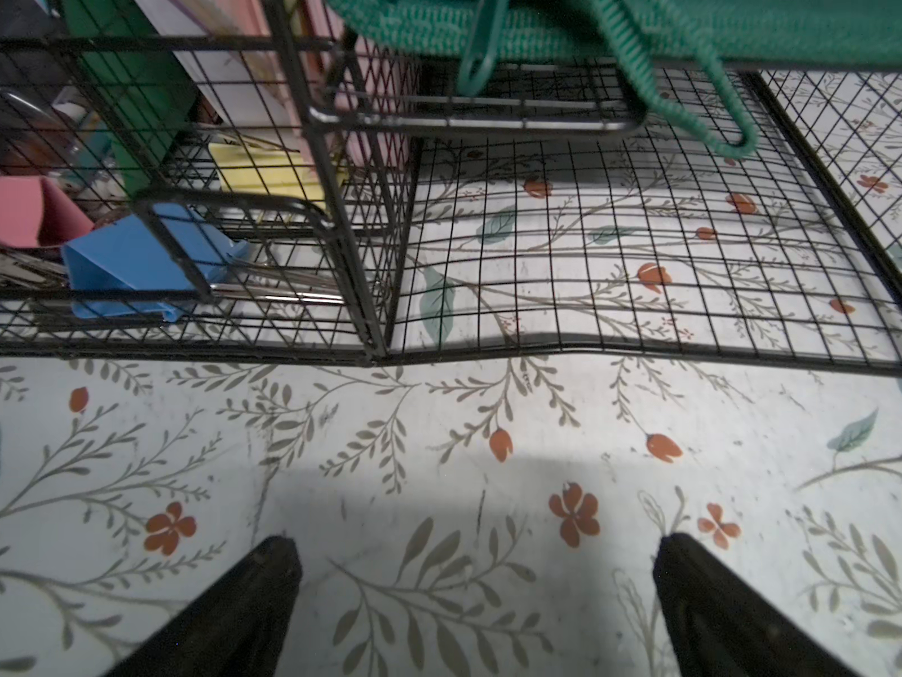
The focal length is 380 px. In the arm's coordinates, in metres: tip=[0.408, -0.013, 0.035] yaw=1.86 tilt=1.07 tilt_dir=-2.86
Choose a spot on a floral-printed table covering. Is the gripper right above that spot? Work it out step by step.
Floral-printed table covering: at (478, 495)
Going straight down, the gripper lands at: (472, 562)
Error right in the image: about 0.002 m
Error up in the image: about 0.018 m
Image right, in the arm's axes = (cos(yaw), sin(yaw)) = (cos(1.86), sin(1.86)) = (-0.285, 0.958)
Image up, in the arm's axes = (-sin(yaw), cos(yaw)) = (-0.958, -0.285)
Move = error right * image right + error up * image up = 0.002 * (-0.285, 0.958) + 0.018 * (-0.958, -0.285) = (-0.018, -0.003) m
New position = tip + move = (0.408, -0.013) + (-0.018, -0.003) = (0.390, -0.016) m
Length of the move = sqrt((-0.018)^2 + (-0.003)^2) = 0.018 m
Lined up (within 0.02 m)? 0.018 < 0.02, so yes
